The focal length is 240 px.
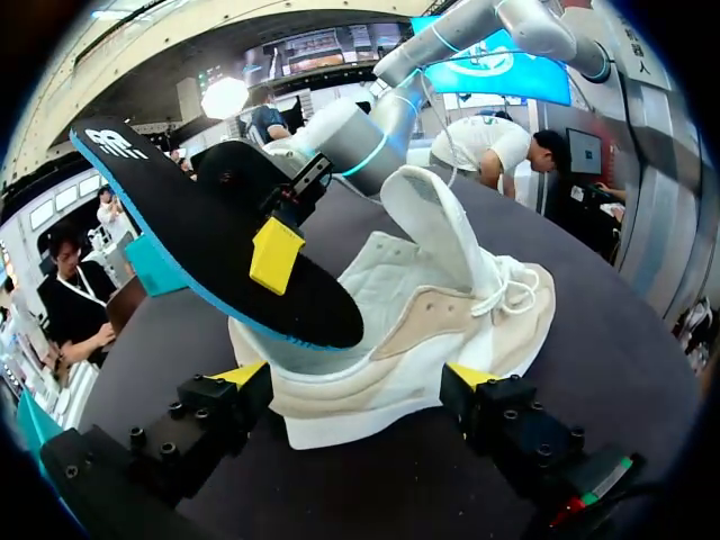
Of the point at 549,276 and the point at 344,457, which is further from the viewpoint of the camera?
the point at 549,276

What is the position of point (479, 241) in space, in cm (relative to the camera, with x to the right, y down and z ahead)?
(20.7, -5.8, 36.4)

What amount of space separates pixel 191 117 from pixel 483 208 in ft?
23.325

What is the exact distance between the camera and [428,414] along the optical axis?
0.161m

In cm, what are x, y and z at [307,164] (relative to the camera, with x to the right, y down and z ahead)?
(-4.1, -9.0, 17.6)

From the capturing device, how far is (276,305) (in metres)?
0.113

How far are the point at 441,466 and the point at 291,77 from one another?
7.088 meters

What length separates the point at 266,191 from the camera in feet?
0.589

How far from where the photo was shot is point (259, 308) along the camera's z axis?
0.335 feet

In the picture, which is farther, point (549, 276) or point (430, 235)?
point (549, 276)

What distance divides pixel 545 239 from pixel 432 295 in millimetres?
388

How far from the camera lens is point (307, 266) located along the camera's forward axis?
156mm

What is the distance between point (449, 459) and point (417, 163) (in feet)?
5.453

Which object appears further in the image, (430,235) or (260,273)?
(430,235)

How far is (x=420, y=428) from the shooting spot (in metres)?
0.154

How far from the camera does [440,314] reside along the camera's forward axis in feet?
0.371

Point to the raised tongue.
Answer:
(433,225)

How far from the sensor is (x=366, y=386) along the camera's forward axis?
0.376 ft
